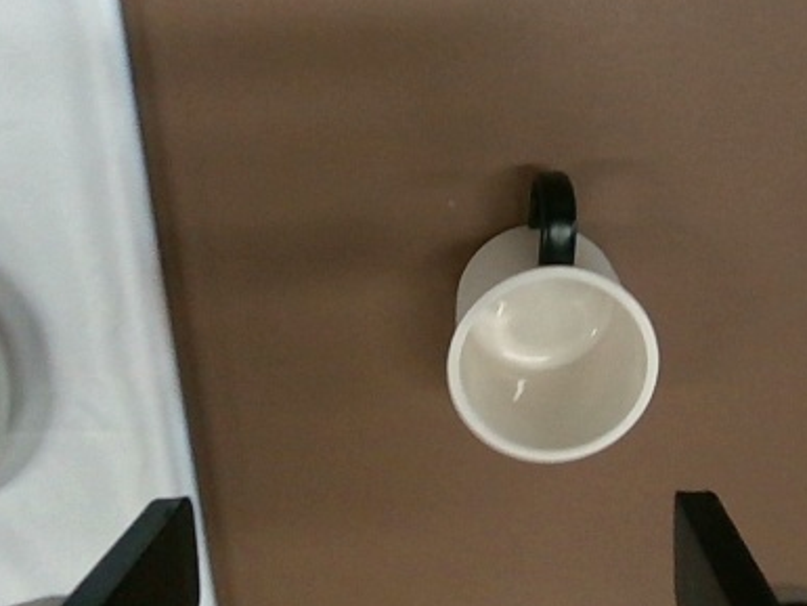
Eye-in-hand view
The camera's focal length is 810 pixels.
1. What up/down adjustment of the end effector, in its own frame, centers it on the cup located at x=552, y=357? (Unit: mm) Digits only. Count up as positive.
-54
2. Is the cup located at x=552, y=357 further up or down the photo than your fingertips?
up
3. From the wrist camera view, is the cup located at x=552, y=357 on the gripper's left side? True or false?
false
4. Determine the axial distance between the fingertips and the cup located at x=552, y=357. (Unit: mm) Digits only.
284
